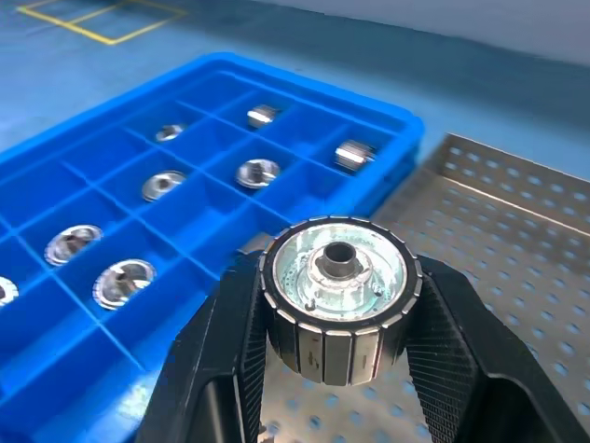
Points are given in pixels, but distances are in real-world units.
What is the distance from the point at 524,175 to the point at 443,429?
279mm

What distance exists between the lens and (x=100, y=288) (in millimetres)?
230

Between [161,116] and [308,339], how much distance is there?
0.31 metres

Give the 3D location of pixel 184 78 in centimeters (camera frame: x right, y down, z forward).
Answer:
(-10.2, -13.1, 33.7)

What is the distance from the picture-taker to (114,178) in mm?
280

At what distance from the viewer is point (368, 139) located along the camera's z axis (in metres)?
0.31

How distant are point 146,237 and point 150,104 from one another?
0.13 m

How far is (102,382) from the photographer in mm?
210

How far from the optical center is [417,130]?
0.951ft

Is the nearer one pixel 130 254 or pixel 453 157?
pixel 130 254

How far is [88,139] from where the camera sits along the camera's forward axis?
0.943 ft

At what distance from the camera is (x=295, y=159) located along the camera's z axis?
0.30 metres

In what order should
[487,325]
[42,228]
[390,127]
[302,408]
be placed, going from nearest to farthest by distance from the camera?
[487,325]
[302,408]
[42,228]
[390,127]

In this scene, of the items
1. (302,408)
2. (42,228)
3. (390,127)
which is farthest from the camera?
(390,127)

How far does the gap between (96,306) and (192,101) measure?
8.08 inches

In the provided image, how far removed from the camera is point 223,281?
0.259 ft

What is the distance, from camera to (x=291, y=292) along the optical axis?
3.13 inches

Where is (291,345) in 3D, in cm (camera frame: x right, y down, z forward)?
(-0.1, 2.6, 7.7)

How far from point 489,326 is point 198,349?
0.164ft

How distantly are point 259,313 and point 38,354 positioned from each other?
0.717 feet

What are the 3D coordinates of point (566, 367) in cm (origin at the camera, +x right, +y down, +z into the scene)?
(16.2, 8.8, 22.1)

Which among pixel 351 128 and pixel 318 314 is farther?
pixel 351 128

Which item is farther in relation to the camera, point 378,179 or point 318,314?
point 378,179
